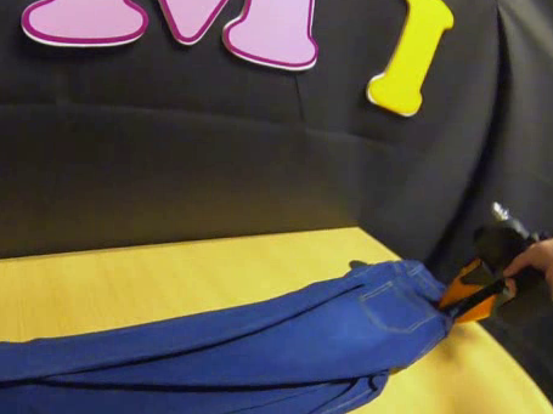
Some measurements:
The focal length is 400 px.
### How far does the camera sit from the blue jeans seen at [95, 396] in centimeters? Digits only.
28.9

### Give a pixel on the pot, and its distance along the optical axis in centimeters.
No pot visible.

